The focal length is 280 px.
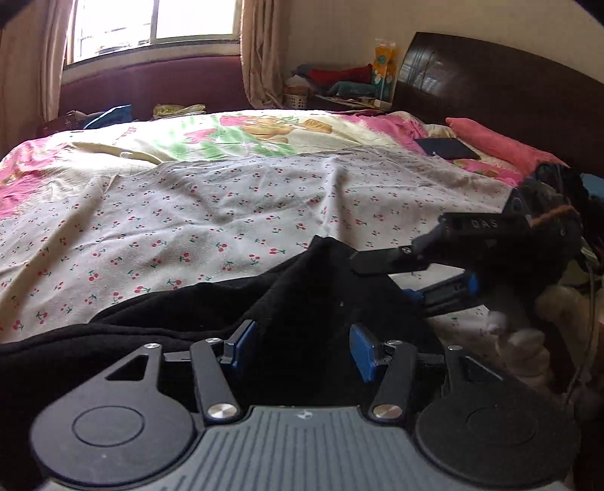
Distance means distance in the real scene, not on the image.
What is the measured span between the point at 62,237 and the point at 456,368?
1.329 ft

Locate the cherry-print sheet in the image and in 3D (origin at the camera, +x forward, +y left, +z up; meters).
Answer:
[226,211], at (0.383, 0.108, 0.072)

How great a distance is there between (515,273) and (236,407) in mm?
211

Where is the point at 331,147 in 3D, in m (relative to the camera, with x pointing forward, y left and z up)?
(0.641, -0.069, 0.278)

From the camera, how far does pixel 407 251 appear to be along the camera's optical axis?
0.189 m

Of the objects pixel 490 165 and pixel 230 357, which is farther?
pixel 490 165

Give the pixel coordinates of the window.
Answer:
[155, 22]

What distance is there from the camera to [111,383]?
0.061 meters

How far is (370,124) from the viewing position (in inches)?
36.65

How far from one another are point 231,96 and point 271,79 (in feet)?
1.049

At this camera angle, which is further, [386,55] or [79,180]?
[386,55]

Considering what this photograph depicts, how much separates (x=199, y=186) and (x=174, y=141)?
0.318 m

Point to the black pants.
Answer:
(302,301)

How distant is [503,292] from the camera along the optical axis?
0.180 metres

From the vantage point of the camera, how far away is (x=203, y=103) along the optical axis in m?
1.649

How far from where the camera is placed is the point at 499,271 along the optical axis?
17.6 centimetres

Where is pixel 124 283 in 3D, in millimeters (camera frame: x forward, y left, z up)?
(248, 185, -22)

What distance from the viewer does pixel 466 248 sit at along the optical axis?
162mm

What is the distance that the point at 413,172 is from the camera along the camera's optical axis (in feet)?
1.986

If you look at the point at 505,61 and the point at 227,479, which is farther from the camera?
the point at 505,61
